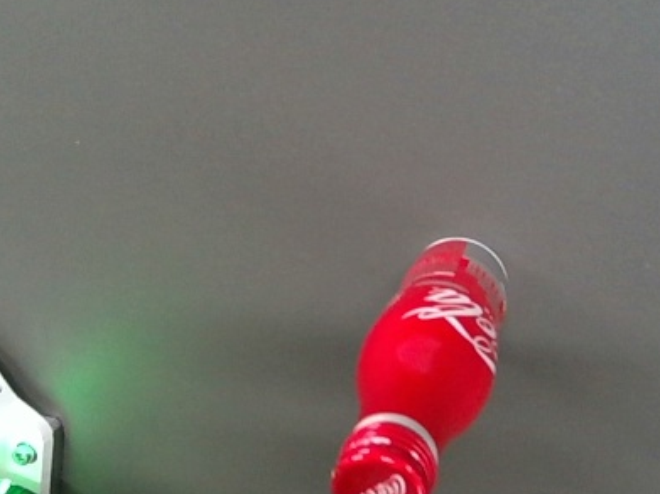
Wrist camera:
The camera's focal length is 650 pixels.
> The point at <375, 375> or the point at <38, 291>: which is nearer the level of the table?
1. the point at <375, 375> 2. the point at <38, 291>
2
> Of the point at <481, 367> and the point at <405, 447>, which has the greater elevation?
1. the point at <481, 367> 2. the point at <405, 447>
2
